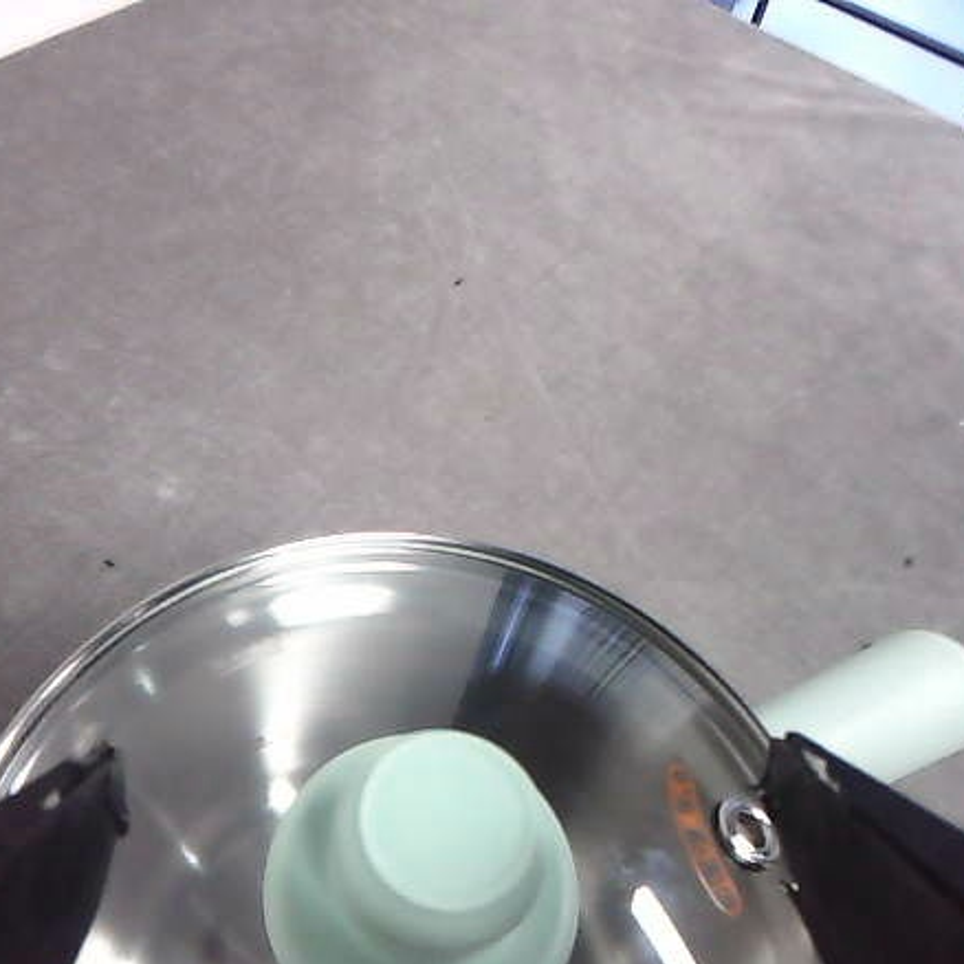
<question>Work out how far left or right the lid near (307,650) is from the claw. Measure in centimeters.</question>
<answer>Left by 2.8 centimeters.</answer>
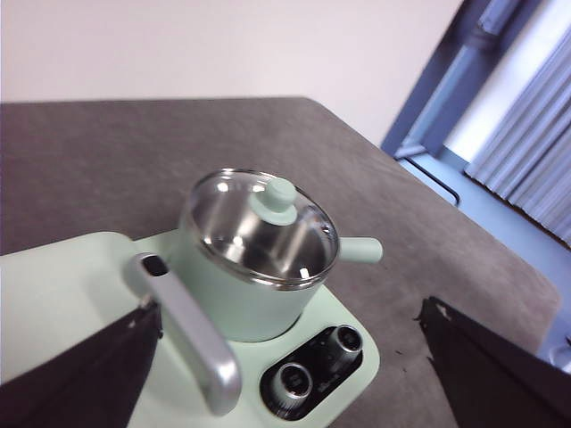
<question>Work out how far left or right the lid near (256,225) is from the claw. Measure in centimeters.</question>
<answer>Left by 3.4 centimeters.</answer>
